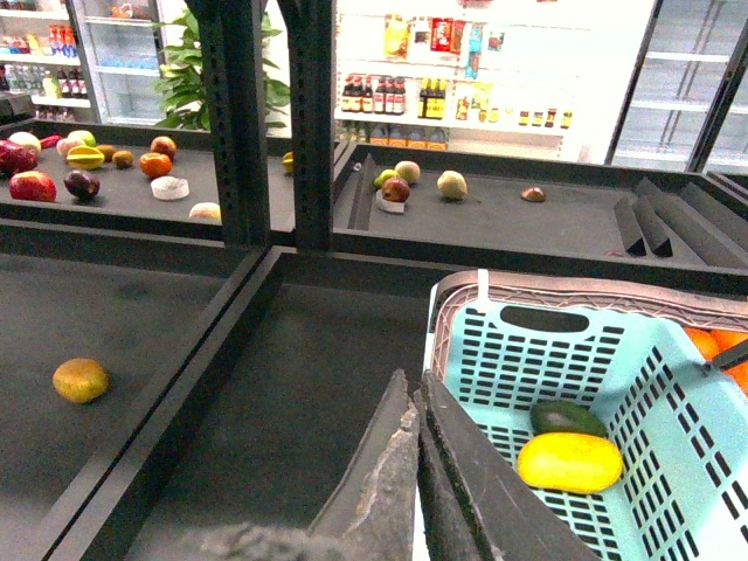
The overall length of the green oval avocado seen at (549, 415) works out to 80 millimeters.
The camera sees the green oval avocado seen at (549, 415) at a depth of 570 millimeters.
